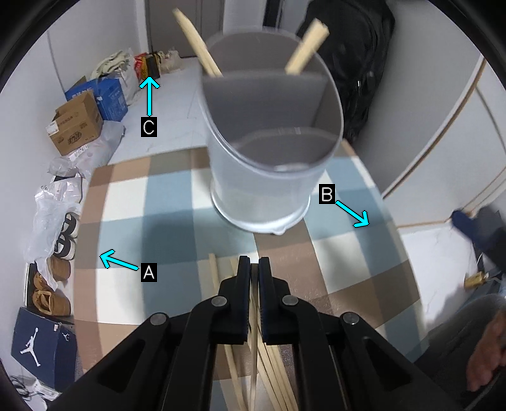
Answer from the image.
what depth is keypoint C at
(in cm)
123.2 cm
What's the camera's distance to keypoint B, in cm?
23.5 cm
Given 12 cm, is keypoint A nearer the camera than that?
no
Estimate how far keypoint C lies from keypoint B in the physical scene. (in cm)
192.0 cm
